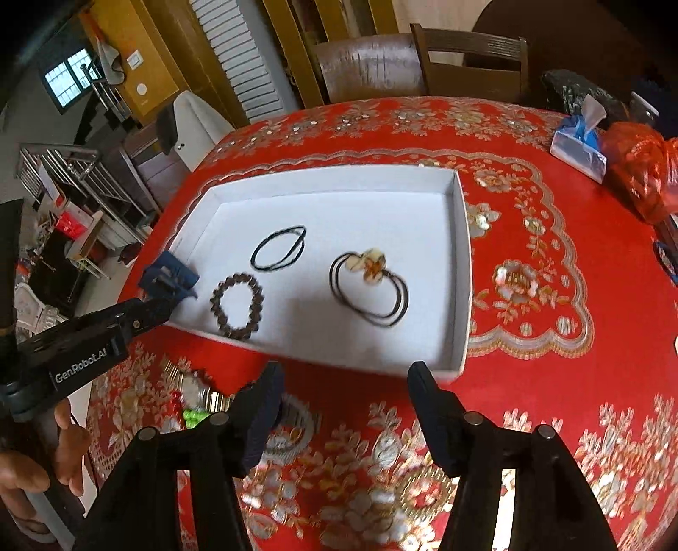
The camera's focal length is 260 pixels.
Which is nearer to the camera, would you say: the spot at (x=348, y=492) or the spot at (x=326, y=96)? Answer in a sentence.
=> The spot at (x=348, y=492) is closer.
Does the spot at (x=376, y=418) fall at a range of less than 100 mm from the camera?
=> no
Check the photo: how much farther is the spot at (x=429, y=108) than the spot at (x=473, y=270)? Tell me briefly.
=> Around 166 mm, I think.
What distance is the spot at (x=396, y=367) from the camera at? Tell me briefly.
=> About 189 mm.
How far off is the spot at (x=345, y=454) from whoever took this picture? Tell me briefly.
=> Depth: 168 mm.
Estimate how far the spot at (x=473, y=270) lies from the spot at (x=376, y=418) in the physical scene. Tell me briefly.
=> About 151 mm.
